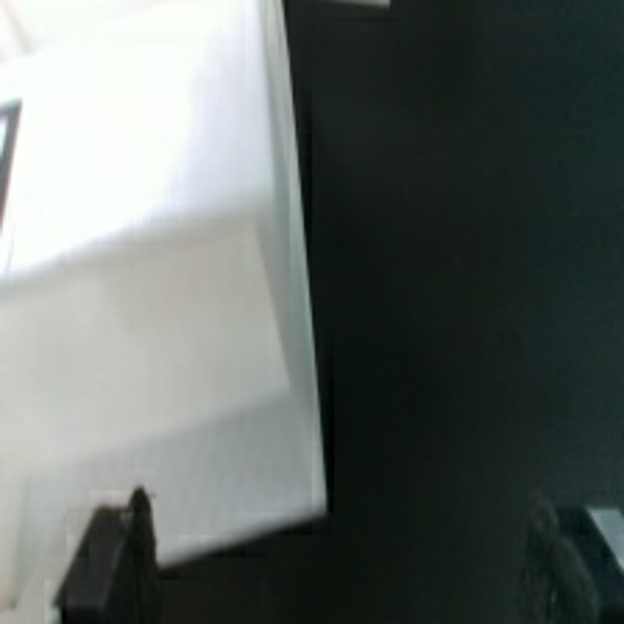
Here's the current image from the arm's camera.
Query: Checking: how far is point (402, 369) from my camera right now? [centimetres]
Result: 16.2cm
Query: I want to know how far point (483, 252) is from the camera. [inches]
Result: 6.8in
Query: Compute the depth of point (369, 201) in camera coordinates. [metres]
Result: 0.185m
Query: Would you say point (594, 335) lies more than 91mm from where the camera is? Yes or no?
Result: Yes
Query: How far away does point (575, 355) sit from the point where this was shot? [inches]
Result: 6.2in
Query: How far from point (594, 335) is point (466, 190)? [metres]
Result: 0.055m
